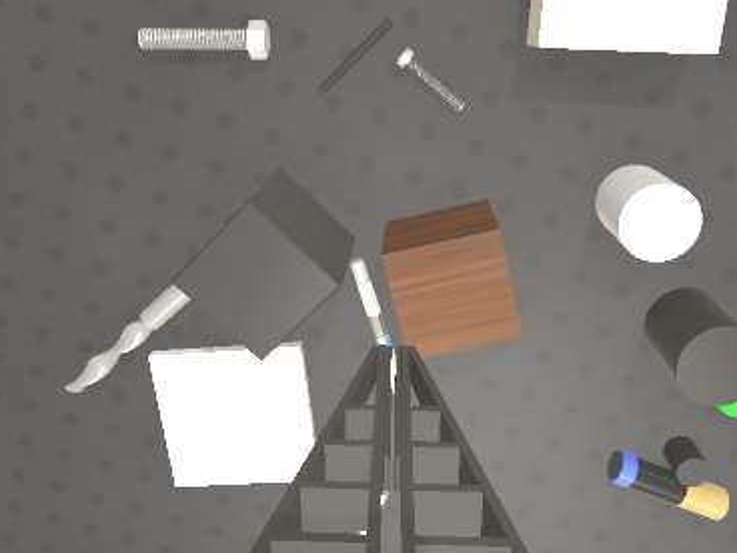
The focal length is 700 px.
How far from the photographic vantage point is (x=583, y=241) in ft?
1.19

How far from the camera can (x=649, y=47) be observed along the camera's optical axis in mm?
294

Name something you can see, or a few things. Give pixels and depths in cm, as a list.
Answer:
- pencil (371,305): 37.5 cm
- block (269,265): 30.3 cm
- bolt (429,79): 33.2 cm
- cube (451,279): 31.7 cm
- cylinder (647,213): 31.1 cm

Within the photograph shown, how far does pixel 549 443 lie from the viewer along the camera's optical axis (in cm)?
40.6

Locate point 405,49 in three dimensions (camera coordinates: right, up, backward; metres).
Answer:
(0.018, 0.111, -0.334)

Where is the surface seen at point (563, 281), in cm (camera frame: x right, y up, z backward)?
(10.4, -0.2, -37.1)

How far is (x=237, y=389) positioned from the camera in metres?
0.40

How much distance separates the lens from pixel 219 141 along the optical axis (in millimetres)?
356

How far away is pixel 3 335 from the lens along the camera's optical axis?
15.92 inches

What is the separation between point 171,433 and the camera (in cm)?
41.2

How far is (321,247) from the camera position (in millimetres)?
318
